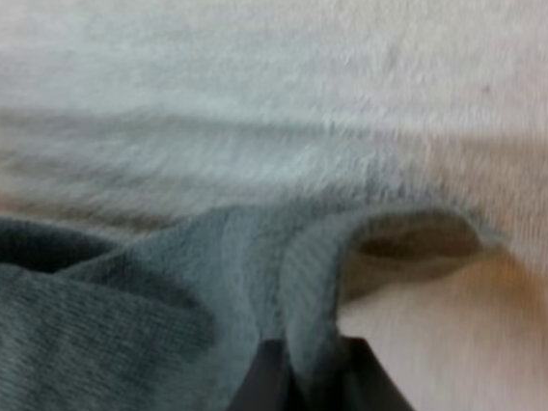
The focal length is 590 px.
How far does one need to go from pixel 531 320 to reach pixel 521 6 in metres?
0.179

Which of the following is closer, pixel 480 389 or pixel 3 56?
pixel 480 389

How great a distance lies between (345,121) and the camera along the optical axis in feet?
1.197

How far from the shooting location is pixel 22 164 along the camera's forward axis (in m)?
0.430

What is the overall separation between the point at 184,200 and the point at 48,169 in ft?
0.353

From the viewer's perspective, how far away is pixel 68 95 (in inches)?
16.61

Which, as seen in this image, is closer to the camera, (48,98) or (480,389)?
(480,389)

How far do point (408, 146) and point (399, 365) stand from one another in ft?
0.430

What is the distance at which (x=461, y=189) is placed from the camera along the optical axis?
13.55 inches

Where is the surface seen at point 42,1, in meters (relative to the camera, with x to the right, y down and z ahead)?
(-0.167, -0.148, 0.431)

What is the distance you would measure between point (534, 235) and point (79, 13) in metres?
0.336

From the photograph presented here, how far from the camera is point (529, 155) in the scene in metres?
0.335

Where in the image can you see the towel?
[159, 306]

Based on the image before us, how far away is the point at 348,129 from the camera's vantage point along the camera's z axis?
364 mm

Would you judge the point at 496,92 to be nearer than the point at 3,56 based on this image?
Yes

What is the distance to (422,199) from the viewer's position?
350 mm

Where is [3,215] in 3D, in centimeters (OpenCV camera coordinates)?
(-19.6, 0.7, 43.2)

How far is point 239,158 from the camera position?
384 mm
